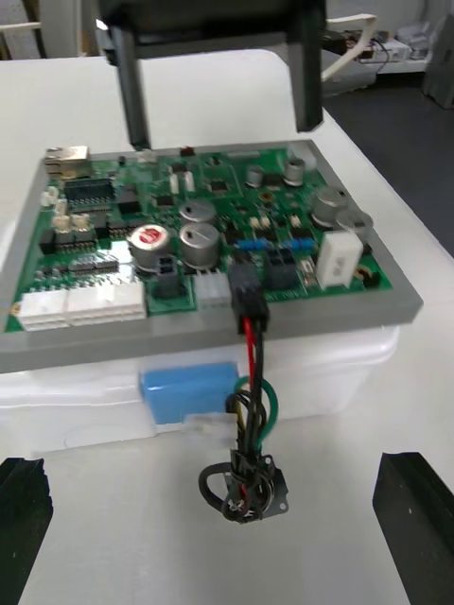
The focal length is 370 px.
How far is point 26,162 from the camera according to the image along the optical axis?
557 mm

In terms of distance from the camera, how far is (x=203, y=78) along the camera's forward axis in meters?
0.799

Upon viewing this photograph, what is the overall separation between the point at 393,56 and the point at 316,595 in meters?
3.784

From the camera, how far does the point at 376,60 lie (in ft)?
9.838

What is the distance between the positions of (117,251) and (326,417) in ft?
0.681

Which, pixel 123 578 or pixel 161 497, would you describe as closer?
pixel 123 578

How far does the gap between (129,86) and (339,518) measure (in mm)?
289

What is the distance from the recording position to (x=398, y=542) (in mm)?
91

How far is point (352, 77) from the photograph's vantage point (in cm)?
158.2

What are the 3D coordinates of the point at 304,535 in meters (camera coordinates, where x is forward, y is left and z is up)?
(0.238, -0.052, -0.152)

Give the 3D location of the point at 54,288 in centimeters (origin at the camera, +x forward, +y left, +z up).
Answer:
(16.9, 7.7, 0.6)

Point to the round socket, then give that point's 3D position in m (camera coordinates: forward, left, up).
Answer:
(248, 494), at (0.177, -0.012, -0.093)

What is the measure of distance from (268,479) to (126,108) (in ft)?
0.663

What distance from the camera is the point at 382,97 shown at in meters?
2.946

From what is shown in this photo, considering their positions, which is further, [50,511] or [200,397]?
[200,397]

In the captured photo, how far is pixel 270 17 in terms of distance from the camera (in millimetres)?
200

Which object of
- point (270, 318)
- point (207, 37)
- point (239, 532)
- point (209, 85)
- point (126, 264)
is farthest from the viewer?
point (209, 85)

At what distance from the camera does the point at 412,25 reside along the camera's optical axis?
306.3 cm
